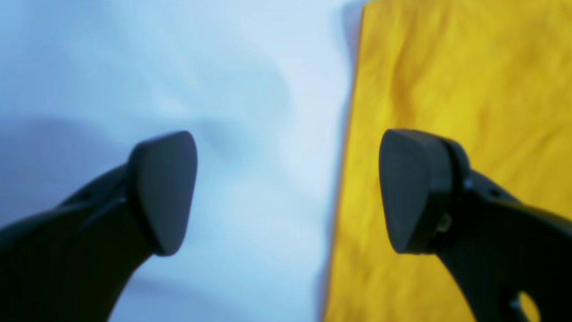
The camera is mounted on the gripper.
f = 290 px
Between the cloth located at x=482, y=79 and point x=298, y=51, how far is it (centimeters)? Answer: 11.7cm
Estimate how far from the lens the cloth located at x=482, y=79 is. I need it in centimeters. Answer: 17.5cm
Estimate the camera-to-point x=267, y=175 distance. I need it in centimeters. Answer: 20.3cm
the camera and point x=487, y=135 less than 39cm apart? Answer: yes
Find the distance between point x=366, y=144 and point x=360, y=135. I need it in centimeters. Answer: 0.7cm
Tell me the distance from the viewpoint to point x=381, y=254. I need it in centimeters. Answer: 18.8cm
